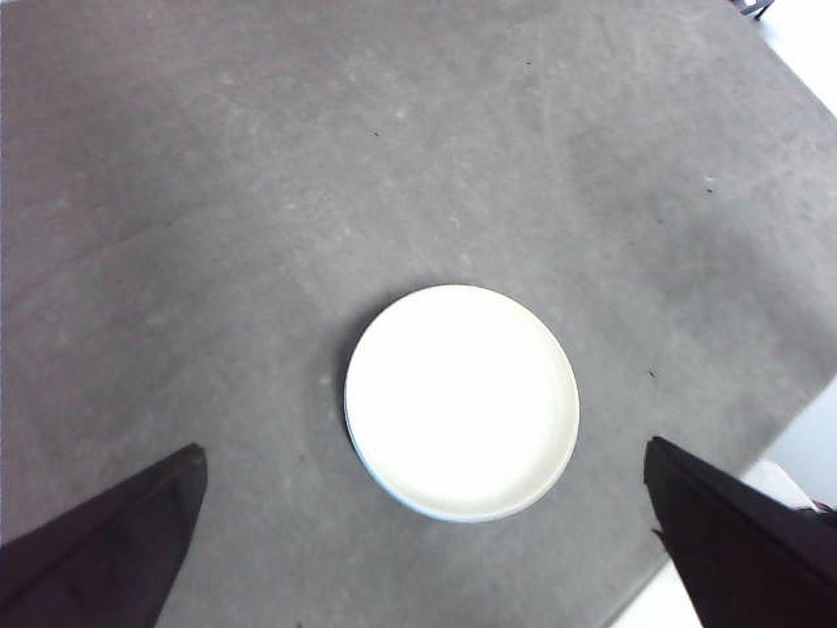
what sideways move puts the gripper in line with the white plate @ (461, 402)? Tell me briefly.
Roughly 27 millimeters right for the white plate @ (461, 402).

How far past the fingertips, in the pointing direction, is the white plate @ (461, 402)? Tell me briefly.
Around 355 millimeters forward.

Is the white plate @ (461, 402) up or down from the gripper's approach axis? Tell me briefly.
It's down.

